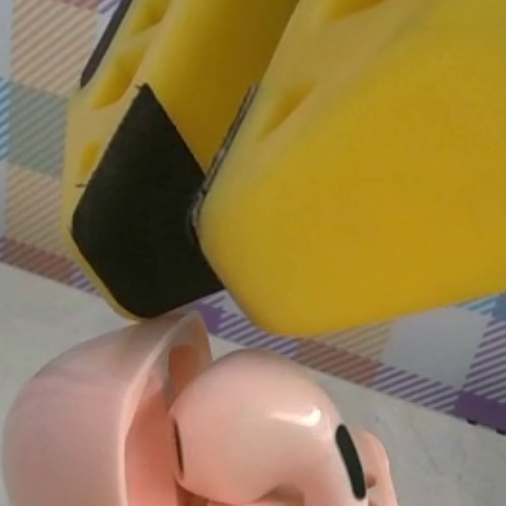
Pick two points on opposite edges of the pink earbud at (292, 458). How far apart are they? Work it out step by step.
Real span ≈ 2.1 cm
Opposite edges: (180, 391), (366, 502)
Span in pixels = √((366 − 180)² + (502 − 391)²) = 217 px
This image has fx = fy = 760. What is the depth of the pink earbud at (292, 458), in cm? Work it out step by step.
Distance = focal length × real span ÷ span in pixels = 760 × 2.1 ÷ 217 = 7.4 cm
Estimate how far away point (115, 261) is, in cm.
8.6
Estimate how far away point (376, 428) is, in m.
0.663
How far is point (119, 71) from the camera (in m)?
0.102
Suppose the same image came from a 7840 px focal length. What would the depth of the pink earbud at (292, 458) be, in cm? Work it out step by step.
Distance = focal length × real span ÷ span in pixels = 7840 × 2.1 ÷ 217 = 75.9 cm
